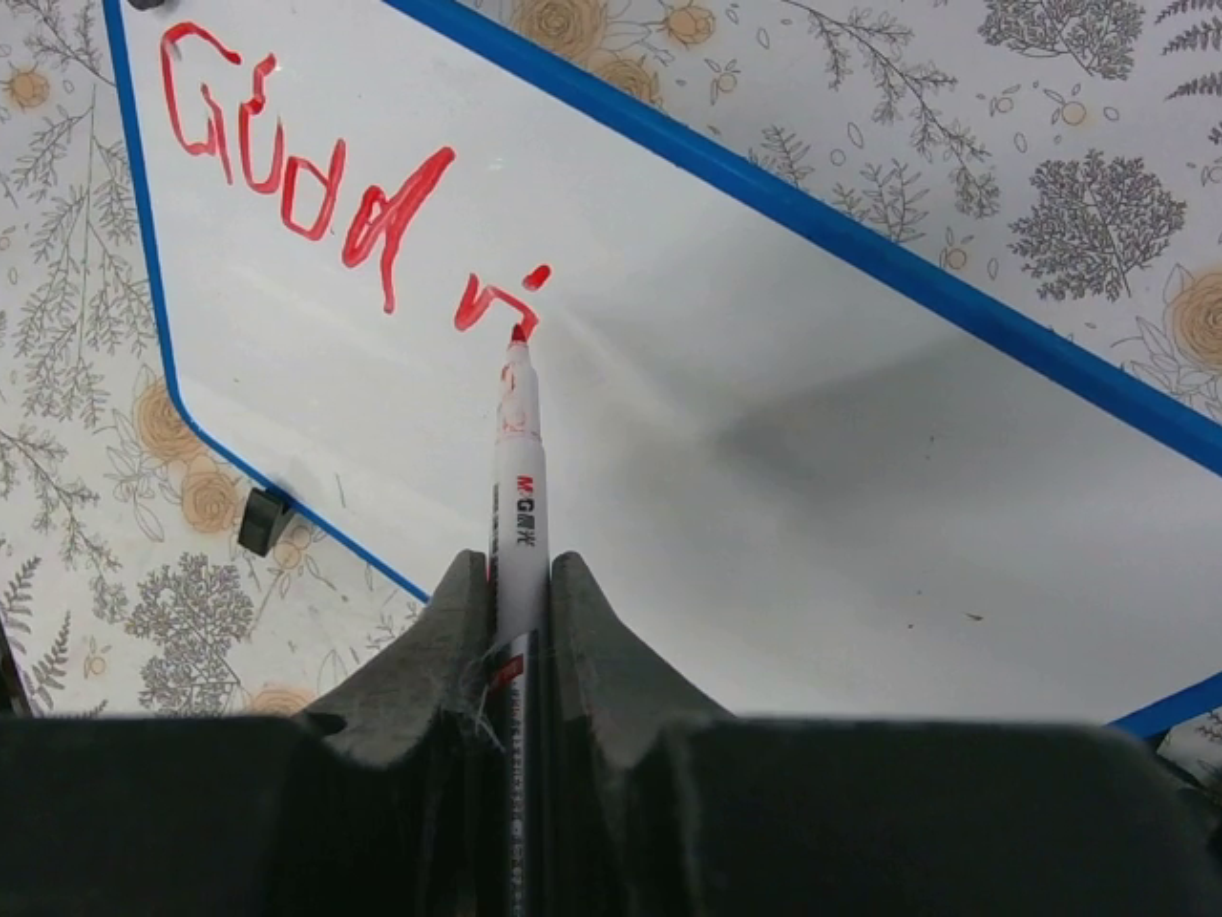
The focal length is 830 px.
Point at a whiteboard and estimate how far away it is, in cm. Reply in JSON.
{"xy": [890, 535], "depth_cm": 18.1}
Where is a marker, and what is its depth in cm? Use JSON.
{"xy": [520, 554], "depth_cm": 12.7}
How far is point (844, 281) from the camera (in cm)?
15.2
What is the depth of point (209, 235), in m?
0.255
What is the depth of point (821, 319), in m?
0.160
